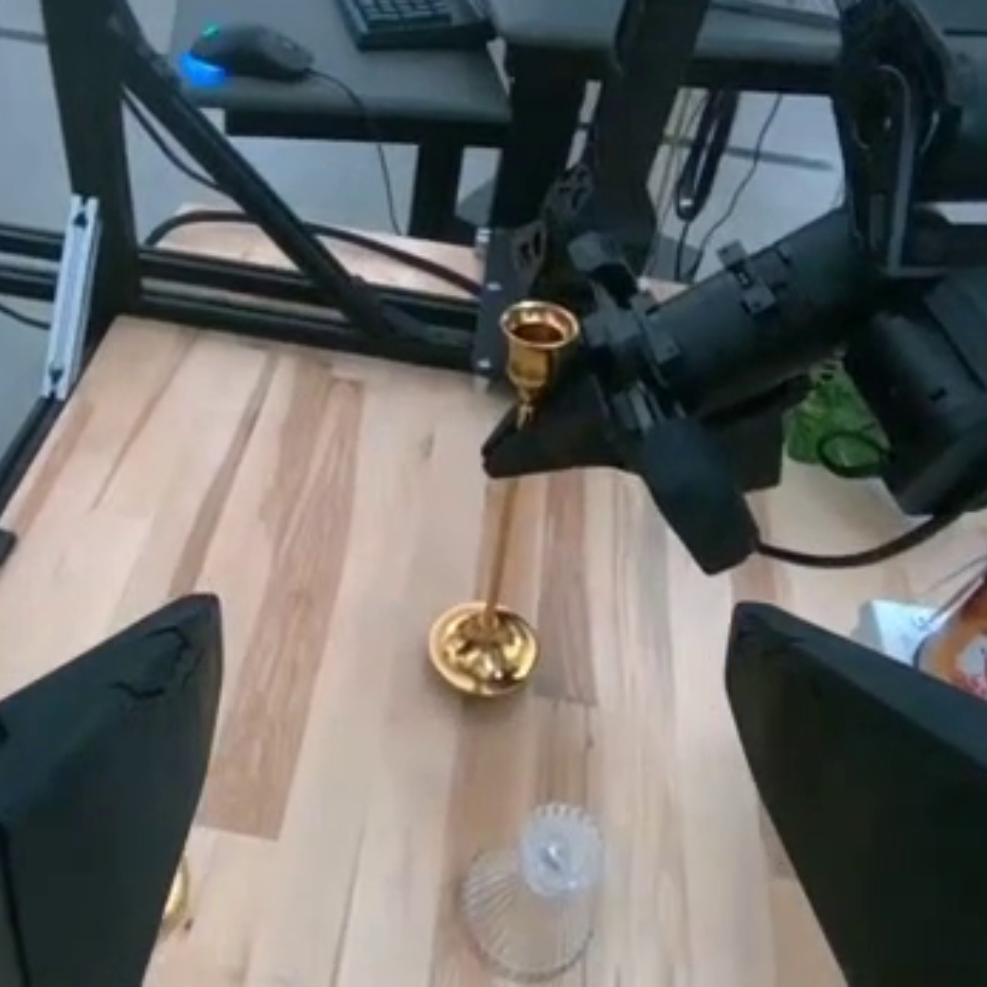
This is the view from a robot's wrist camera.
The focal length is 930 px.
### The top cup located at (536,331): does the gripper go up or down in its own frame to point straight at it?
down

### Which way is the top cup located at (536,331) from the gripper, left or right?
right

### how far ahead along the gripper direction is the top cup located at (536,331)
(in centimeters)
32.0

